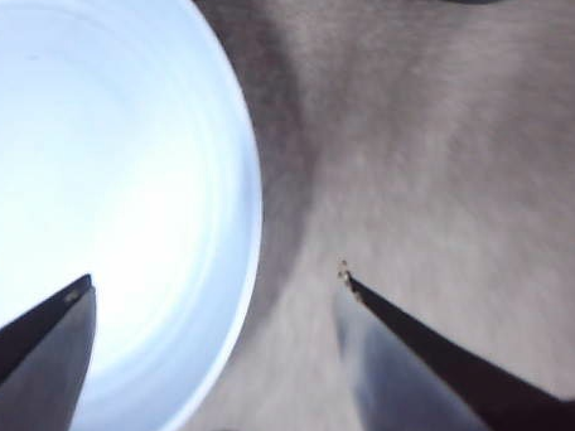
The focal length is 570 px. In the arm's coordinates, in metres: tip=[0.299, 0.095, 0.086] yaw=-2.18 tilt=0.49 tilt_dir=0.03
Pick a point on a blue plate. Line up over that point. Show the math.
Blue plate: at (18, 169)
Where the gripper would land: (279, 271)
Error right in the picture ≈ -0.101 m
Error up in the picture ≈ 0.034 m
Picture right, in the arm's axes = (cos(yaw), sin(yaw)) = (cos(-2.18), sin(-2.18)) = (-0.572, -0.820)
Picture up, in the arm's axes = (-sin(yaw), cos(yaw)) = (0.820, -0.572)
Move = error right · picture right + error up · picture up = -0.101 · (-0.572, -0.820) + 0.034 · (0.820, -0.572) = (0.086, 0.063) m
Goal = tip + move = (0.299, 0.095) + (0.086, 0.063) = (0.385, 0.158) m
Distance to move = √(0.086² + 0.063²) = 0.107 m
Already lined up (within 0.02 m)? 0.107 ≥ 0.02, so no
